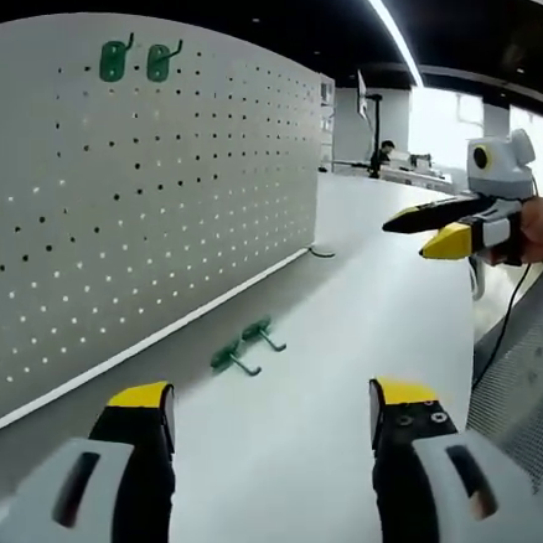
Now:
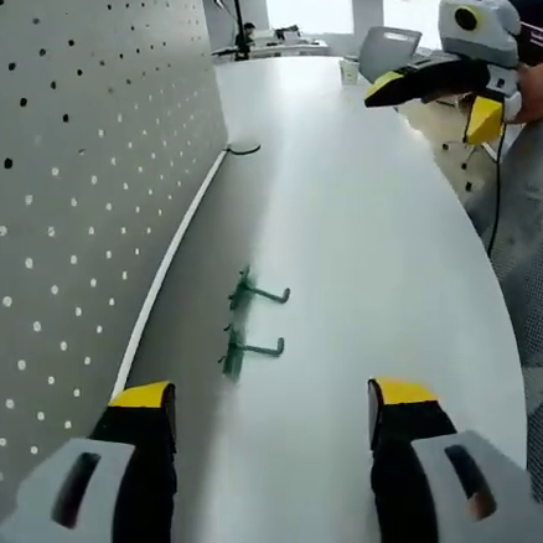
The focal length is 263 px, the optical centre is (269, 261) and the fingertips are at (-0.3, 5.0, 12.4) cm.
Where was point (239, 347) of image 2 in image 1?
[232, 358]
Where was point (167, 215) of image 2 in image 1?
[226, 276]
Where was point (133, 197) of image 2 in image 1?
[204, 251]
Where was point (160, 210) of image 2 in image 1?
[222, 269]
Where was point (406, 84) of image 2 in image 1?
[422, 219]
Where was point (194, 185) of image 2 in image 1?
[261, 264]
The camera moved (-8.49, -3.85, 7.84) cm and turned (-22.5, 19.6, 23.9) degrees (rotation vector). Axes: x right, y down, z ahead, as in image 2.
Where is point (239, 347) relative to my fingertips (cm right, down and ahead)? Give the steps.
In image 1: (232, 358)
Lens distortion: small
With the camera's turn undone = (232, 358) rotated by (22.5, -19.6, -23.9) degrees = (164, 282)
Shift in x = 164 − 239 = -75 px
Pixels from centre = 164 − 269 = -105 px
Depth = (focal length × move right − pixels from centre × move ahead) / shift = (263 × (-8.49) − (-105) × 7.84) / (-75) = (-2232.87 − (-823.2)) / (-75) = -1409.67 / (-75) = 18.8 cm
Right of the camera ≈ -2.2 cm
Down from the camera ≈ 6.4 cm
Offset = (right, down, depth) − fingertips = (-2.2, 6.4, 18.8) − (-0.3, 5.0, 12.4) = (-1.9, 1.4, 6.4) cm
If I closed now, would that point be between the fingertips? no
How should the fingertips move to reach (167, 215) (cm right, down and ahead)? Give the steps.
In image 1: (226, 276)
Lens distortion: too large to triangulate
Depth ≈ 25.6 cm
Right of the camera ≈ -10.6 cm
Down from the camera ≈ -4.9 cm
Offset = (right, down, depth) − fingertips = (-10.6, -4.9, 25.6) − (-0.3, 5.0, 12.4) = (-10.3, -9.9, 13.2) cm
If I closed now, would that point be between the fingertips? no
